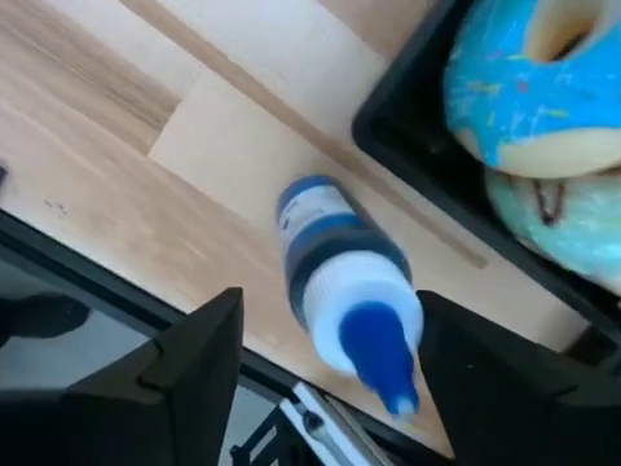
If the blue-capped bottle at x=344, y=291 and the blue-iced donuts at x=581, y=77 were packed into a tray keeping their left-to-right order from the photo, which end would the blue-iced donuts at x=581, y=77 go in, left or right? right
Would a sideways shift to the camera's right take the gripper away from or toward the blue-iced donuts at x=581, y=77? toward
